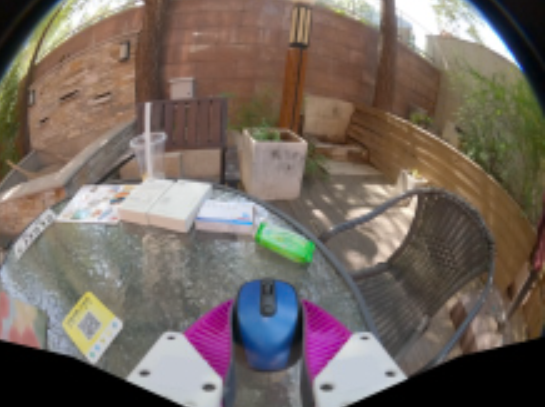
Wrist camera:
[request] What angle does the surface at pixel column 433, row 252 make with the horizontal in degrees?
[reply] 80
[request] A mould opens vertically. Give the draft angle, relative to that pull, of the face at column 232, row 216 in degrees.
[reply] 90
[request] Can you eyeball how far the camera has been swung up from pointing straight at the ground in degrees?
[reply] 57
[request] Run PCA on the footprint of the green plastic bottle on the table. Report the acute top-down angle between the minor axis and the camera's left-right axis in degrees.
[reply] 69
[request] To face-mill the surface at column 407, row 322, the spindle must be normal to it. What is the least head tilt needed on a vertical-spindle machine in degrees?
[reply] 2
